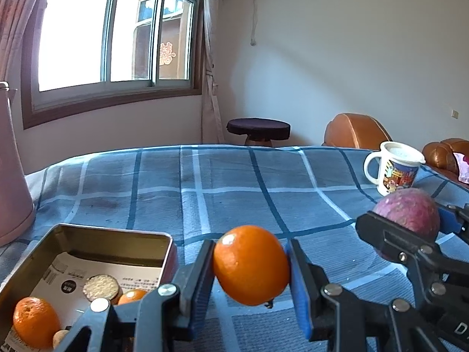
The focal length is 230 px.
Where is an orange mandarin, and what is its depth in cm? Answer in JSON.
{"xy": [251, 265], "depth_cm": 9.5}
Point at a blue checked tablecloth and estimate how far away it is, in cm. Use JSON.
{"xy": [227, 194], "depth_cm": 35.2}
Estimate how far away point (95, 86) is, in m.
1.035
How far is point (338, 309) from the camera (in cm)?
6.6
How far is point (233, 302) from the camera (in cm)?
18.2
